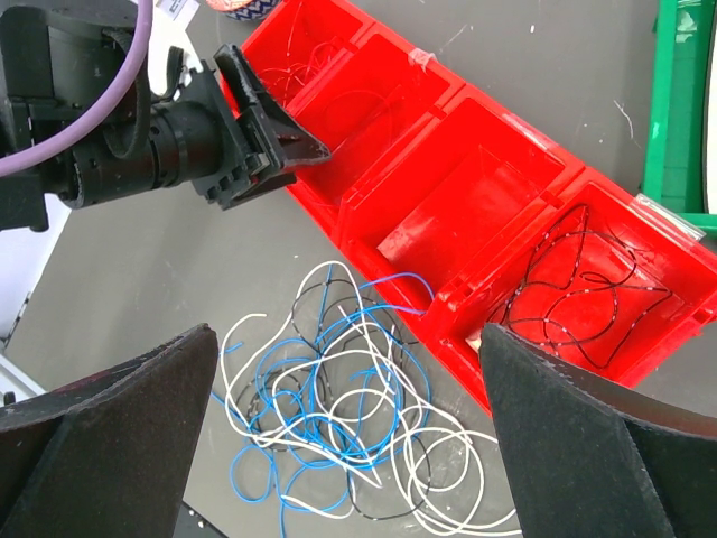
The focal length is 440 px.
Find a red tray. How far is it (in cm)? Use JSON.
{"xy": [439, 187], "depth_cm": 42.7}
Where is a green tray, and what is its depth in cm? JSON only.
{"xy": [673, 161], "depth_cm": 35.7}
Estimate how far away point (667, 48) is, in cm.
32.5
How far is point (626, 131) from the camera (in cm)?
38.0
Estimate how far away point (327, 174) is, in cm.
48.5
